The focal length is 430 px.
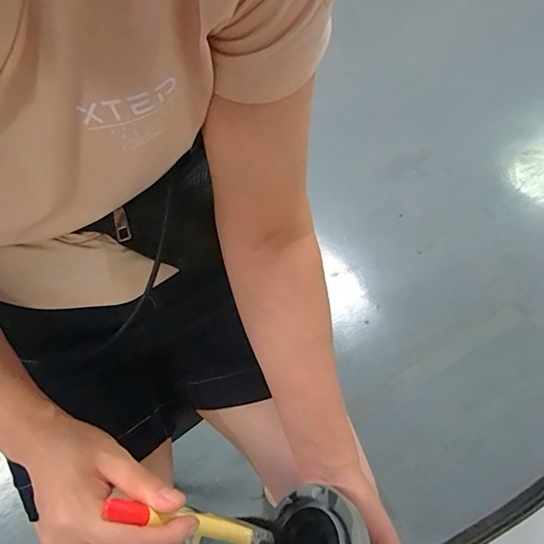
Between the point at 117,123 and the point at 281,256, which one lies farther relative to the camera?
the point at 281,256

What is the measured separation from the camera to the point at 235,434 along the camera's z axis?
482mm

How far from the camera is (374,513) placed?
37.3cm

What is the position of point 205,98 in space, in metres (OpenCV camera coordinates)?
(-0.041, -0.101, 0.255)

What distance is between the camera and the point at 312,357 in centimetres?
38.1

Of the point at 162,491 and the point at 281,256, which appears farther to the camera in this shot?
the point at 281,256

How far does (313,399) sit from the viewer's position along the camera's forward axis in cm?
38.3

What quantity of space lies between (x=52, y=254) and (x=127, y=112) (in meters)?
0.18

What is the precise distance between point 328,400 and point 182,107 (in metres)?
0.27

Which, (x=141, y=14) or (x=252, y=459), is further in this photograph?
(x=252, y=459)

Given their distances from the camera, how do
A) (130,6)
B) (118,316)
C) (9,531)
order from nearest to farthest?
(130,6) → (118,316) → (9,531)

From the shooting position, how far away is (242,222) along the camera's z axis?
1.153 ft

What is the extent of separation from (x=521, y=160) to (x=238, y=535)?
4.920ft

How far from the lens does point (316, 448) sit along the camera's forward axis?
1.268 ft

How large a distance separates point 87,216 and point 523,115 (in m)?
1.84

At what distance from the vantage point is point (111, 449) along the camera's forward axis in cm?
27.7

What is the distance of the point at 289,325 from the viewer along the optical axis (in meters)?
0.38

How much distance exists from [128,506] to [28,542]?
2.721ft

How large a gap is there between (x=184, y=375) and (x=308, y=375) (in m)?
0.15

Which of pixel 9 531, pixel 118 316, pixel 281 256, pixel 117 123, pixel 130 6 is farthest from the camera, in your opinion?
pixel 9 531

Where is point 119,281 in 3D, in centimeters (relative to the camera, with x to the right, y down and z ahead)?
(-13.8, 0.9, 37.6)

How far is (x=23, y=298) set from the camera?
0.37 meters

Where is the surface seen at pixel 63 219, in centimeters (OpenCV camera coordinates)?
(-14.3, -3.6, 28.1)
